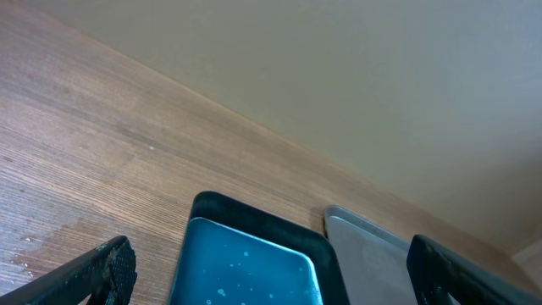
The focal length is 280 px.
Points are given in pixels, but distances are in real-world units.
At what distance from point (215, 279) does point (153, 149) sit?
19.5 centimetres

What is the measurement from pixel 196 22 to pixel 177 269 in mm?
446

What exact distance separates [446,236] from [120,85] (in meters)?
0.820

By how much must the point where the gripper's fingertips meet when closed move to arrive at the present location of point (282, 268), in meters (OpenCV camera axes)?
(0.014, 0.102, 0.226)

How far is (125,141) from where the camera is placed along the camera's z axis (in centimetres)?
35.4

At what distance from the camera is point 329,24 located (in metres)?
0.521

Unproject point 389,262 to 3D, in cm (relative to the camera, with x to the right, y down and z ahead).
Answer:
(20.2, 18.6, 46.6)

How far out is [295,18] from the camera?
0.515 metres

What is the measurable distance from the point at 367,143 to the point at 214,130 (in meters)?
0.370

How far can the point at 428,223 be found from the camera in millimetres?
717

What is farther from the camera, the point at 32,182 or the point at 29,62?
the point at 29,62

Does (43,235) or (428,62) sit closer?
(43,235)

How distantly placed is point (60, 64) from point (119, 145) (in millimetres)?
183

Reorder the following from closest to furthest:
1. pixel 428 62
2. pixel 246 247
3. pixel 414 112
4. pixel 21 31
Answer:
pixel 246 247 < pixel 21 31 < pixel 428 62 < pixel 414 112

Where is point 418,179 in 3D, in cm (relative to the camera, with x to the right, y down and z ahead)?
(38.7, 6.8, 71.9)

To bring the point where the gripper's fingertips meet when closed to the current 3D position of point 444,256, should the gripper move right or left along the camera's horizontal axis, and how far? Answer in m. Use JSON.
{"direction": "right", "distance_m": 0.049}

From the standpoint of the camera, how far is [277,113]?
0.617m

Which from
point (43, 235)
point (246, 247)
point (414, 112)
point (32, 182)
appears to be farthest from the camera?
point (414, 112)

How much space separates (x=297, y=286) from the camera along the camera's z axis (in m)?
0.313

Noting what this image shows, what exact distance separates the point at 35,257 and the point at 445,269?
266mm

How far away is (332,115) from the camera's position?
620 mm

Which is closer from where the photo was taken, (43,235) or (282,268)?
(43,235)

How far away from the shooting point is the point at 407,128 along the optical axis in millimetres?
640

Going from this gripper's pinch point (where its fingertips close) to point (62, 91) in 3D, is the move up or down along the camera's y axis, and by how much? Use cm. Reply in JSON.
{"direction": "up", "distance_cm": 11.6}

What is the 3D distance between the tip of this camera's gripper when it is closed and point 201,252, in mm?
210

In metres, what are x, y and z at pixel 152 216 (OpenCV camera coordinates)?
(-0.126, 0.067, 0.289)

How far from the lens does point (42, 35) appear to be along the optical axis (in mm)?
438
